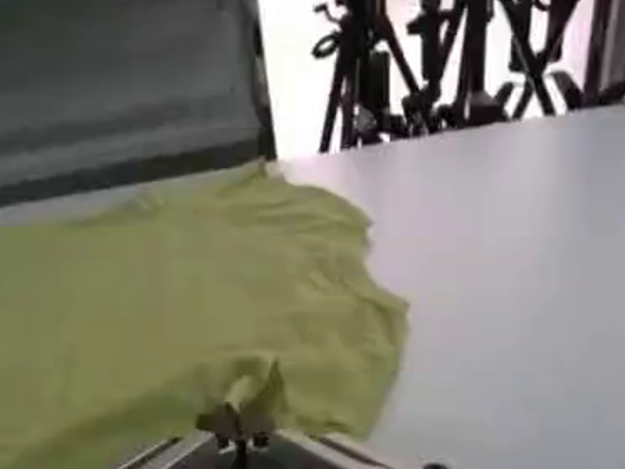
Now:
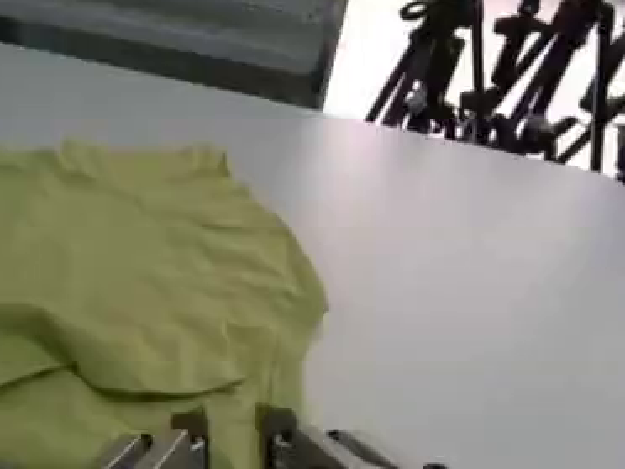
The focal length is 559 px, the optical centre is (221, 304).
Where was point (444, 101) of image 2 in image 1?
[389, 112]
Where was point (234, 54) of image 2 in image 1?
[178, 145]
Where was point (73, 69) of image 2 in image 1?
[43, 209]
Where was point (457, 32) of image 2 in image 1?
[378, 46]
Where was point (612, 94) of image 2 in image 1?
[534, 49]
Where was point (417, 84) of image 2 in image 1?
[357, 108]
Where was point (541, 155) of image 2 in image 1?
[497, 123]
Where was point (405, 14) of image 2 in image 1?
[318, 53]
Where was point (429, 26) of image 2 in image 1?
[344, 54]
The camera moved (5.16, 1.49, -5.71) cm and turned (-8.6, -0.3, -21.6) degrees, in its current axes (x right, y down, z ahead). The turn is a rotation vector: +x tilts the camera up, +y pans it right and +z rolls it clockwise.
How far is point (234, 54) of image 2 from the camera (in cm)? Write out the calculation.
Match in image 1: (178, 145)
Lens distortion: small
Without the rotation = (178, 145) rotated by (8.6, 0.3, 21.6) degrees = (260, 47)
Disparity in x = 260 - 234 = 26 px
Pixels from centre = 260 - 221 = 39 px
Depth = (focal length · move right - pixels from centre · move ahead) / disparity = (559 · 5.16 - 39 · (-5.71)) / 26 = (2884.44 - (-222.69)) / 26 = 3107.13 / 26 = 119.5 cm
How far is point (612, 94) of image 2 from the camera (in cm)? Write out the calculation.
Match in image 1: (534, 49)
Lens distortion: small
Without the rotation = (534, 49) rotated by (8.6, 0.3, 21.6) degrees = (652, 90)
Disparity in x = 652 - 612 = 40 px
Pixels from centre = 652 - 221 = 431 px
Depth = (focal length · move right - pixels from centre · move ahead) / disparity = (559 · 5.16 - 431 · (-5.71)) / 40 = (2884.44 - (-2461.01)) / 40 = 5345.45 / 40 = 133.6 cm
